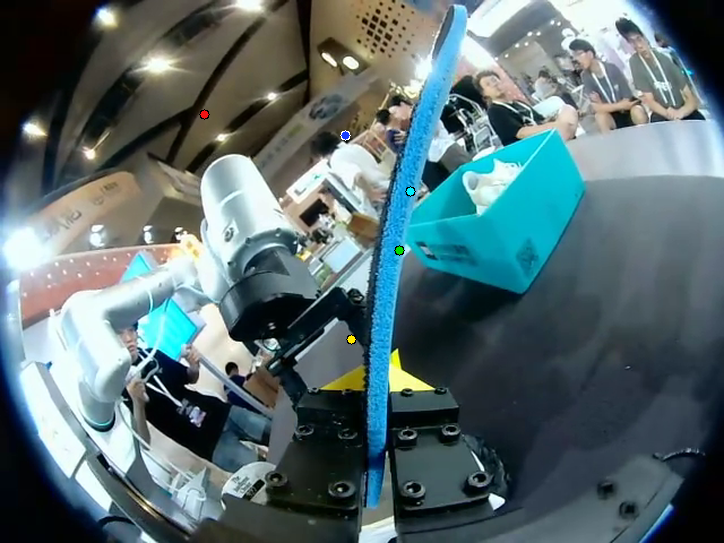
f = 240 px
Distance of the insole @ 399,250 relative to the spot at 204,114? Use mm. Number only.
6873
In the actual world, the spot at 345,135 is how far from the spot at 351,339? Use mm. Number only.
6597
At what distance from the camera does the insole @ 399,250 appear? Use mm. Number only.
63
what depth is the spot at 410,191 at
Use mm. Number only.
60
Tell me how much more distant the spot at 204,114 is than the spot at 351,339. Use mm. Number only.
2961
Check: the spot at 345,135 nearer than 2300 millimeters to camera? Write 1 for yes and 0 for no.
0
